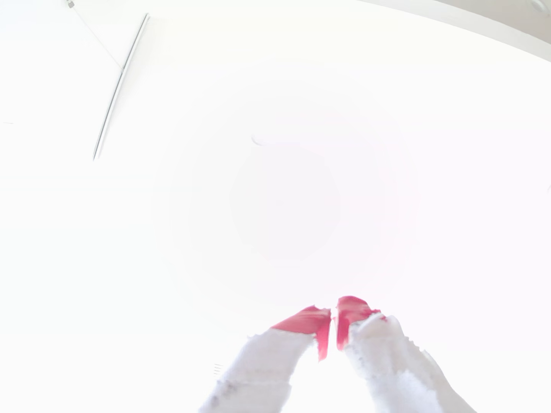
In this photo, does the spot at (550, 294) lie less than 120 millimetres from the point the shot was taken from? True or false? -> False.
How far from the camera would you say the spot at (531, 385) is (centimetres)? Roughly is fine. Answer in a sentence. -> From the lens, the spot at (531, 385) is about 18 centimetres away.
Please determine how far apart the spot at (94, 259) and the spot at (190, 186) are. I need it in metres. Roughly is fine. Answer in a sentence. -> A string stretched from the spot at (94, 259) to the spot at (190, 186) would measure 0.06 metres.
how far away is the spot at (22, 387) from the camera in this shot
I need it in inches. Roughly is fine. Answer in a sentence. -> The range from the camera to the spot at (22, 387) is 7 inches.
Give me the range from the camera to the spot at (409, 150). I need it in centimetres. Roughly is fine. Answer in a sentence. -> Along the camera's viewing axis, the spot at (409, 150) is 20 centimetres out.
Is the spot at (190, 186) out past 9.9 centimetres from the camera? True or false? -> True.
